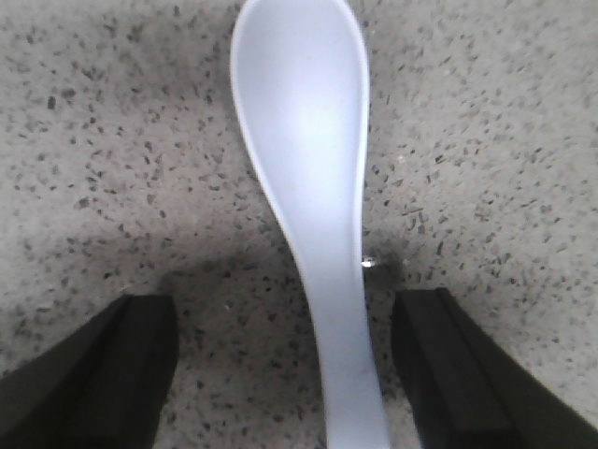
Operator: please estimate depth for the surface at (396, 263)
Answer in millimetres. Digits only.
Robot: 146
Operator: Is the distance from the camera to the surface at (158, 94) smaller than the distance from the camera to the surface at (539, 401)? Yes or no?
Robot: No.
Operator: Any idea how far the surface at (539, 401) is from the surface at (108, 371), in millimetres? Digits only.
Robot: 73
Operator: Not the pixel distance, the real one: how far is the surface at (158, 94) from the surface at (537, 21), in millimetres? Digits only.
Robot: 124
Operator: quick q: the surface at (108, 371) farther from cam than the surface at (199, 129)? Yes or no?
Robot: No.
